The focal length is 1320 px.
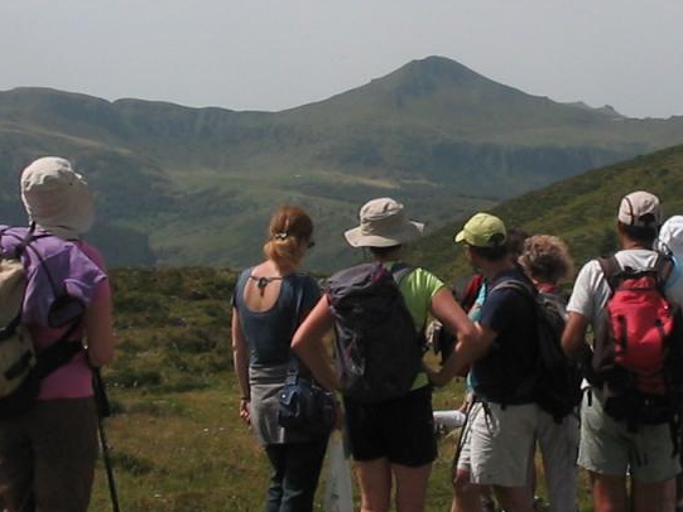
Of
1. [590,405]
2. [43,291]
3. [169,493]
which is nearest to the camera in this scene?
[43,291]

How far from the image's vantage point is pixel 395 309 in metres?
6.85

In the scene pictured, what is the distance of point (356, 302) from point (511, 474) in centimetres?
145

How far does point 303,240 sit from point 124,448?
576 cm

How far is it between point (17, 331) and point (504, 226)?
276 centimetres

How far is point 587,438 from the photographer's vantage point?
23.1 ft

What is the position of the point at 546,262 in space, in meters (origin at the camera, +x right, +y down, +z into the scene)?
(1.22, 0.04, 7.80)

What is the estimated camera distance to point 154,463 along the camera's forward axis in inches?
462

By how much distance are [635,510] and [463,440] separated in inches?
46.2

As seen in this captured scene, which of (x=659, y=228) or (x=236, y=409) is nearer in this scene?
(x=659, y=228)

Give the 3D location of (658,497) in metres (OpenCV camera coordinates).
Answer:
(1.68, 1.28, 6.99)

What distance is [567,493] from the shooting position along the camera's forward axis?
853cm

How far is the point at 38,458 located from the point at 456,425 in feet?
17.0

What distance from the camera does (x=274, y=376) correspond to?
7.85 m

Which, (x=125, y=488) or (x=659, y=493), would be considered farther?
(x=125, y=488)

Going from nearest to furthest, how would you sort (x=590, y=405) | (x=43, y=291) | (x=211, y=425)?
(x=43, y=291) → (x=590, y=405) → (x=211, y=425)

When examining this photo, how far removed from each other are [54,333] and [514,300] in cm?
247

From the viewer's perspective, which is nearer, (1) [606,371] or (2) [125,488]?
(1) [606,371]

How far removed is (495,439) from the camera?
751 cm

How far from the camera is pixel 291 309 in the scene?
773cm

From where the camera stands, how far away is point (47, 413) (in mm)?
6056

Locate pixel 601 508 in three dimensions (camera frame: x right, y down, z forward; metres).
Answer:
(1.38, 1.34, 6.99)

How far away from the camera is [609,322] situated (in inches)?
265
